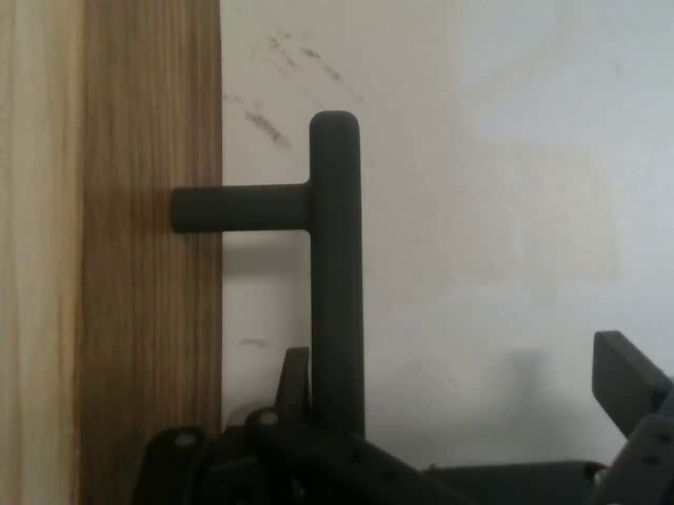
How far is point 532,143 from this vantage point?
247 millimetres

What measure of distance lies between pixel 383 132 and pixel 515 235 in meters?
0.065

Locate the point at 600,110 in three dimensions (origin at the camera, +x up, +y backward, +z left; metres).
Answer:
(0.054, -0.246, -0.101)

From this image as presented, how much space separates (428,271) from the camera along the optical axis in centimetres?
24.7

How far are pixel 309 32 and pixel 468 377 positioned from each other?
151 mm

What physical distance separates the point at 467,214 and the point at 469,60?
0.201 ft

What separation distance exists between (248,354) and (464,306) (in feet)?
0.283

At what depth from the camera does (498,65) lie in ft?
0.825

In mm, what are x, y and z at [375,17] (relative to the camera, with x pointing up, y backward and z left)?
(95, -259, -15)

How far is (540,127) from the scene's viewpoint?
247 millimetres

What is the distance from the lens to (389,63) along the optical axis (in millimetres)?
256

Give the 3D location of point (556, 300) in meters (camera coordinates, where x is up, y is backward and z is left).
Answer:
(-0.018, -0.241, -0.082)

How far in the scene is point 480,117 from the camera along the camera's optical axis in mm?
250

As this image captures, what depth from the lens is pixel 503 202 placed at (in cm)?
24.6

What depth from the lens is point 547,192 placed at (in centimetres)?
24.5

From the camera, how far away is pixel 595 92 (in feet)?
0.809

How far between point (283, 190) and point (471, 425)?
12.4 cm

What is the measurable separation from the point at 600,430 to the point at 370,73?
16.2 centimetres
